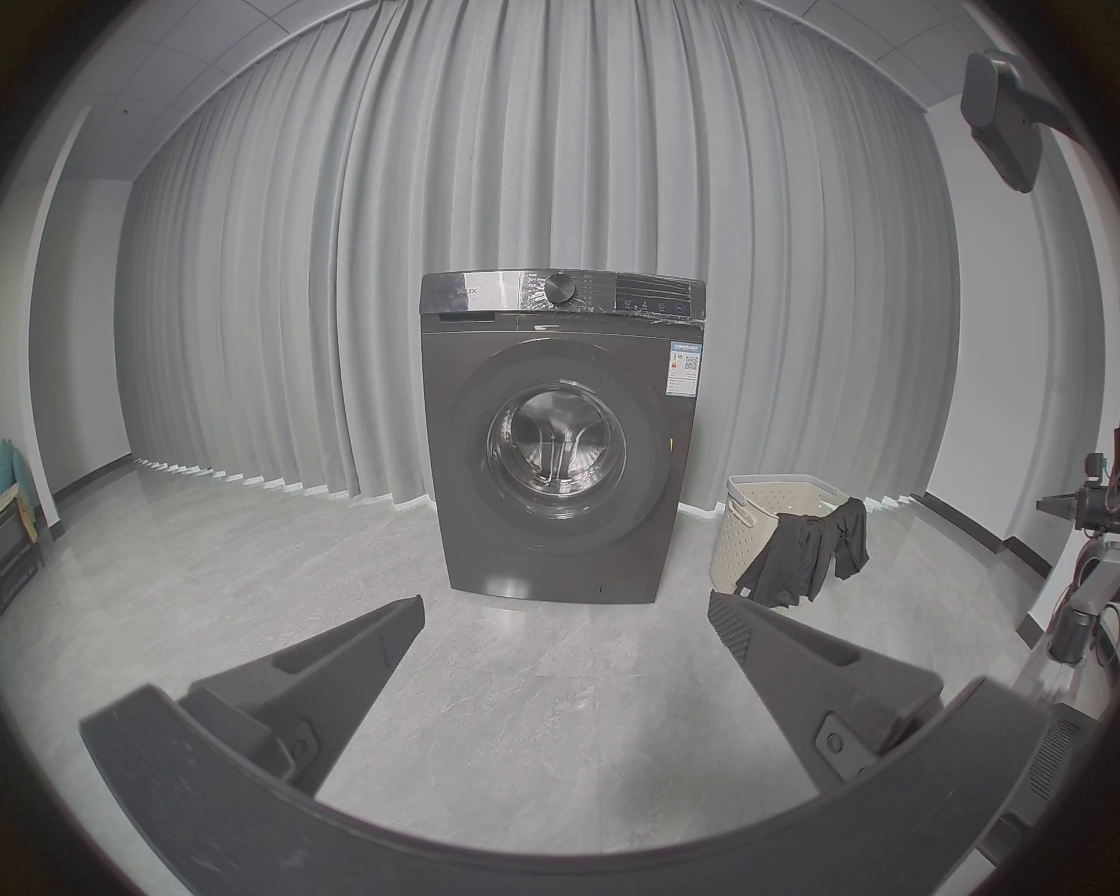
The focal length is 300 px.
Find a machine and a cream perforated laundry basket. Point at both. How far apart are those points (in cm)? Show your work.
Machine: pixel (562, 381), depth ~ 58.4 cm
Cream perforated laundry basket: pixel (814, 502), depth ~ 81.5 cm
Difference across the image ~ 89.9 cm
Depth difference = 81.5 - 58.4 = 23.1 cm
Total distance = sqrt(difference across the image**2 + depth difference**2) = sqrt(89.9**2 + 23.1**2) = 92.8 cm
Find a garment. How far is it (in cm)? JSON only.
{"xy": [791, 564], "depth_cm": 59.4}
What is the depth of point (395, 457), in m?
1.222
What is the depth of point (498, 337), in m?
0.582
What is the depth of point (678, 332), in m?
0.559
